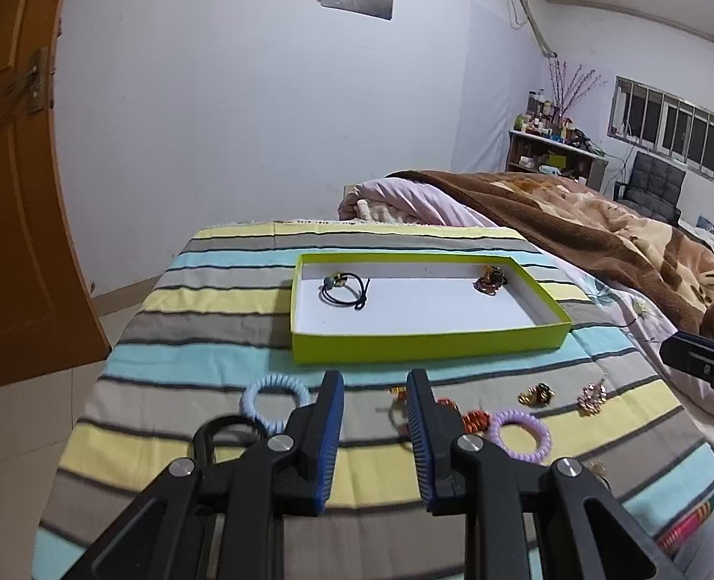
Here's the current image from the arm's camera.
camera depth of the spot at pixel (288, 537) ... 15 centimeters
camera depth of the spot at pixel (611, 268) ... 56 centimeters
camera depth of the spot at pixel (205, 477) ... 7 centimeters
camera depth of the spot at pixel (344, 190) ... 157 centimeters
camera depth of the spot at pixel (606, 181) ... 194 centimeters
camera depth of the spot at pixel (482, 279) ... 40 centimeters
